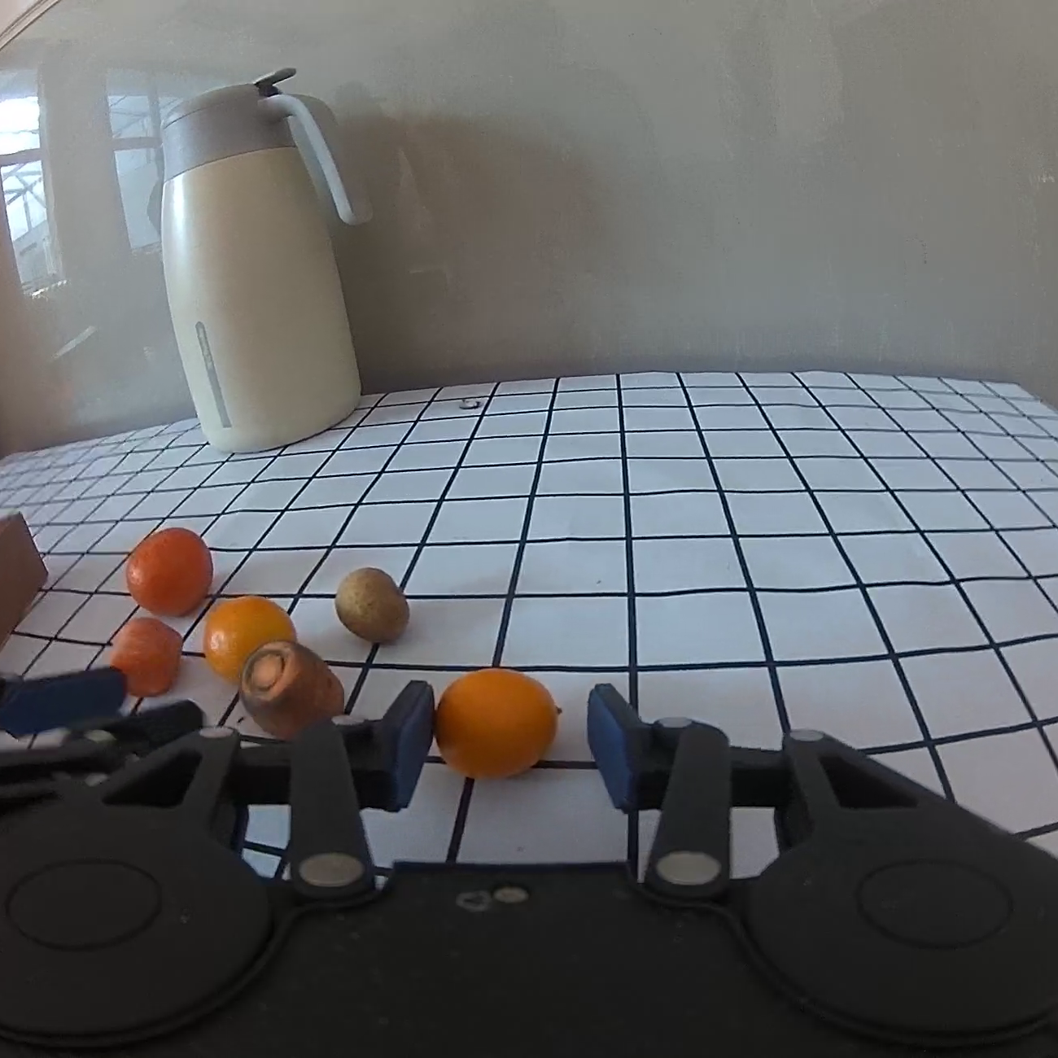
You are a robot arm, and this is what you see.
> Which of the cream thermos jug or the beige round fruit at pixel 370,604 would a compact lightbox less easily hold for photographing?
the cream thermos jug
> Which border of the frame, left or right, lies nearest the cream thermos jug?
left
> If the camera focused exactly on the beige round fruit at pixel 370,604, would the cream thermos jug be blurred because it lies behind the focus or in front of the focus?
behind the focus
> A caption banner slides in from one edge of the photo. From which edge, bottom or top, must it come to cover the beige round fruit at pixel 370,604 before the cream thermos jug?
bottom
> To describe the beige round fruit at pixel 370,604 compared to the cream thermos jug in real life, which word is inaccurate, bigger or smaller?
bigger
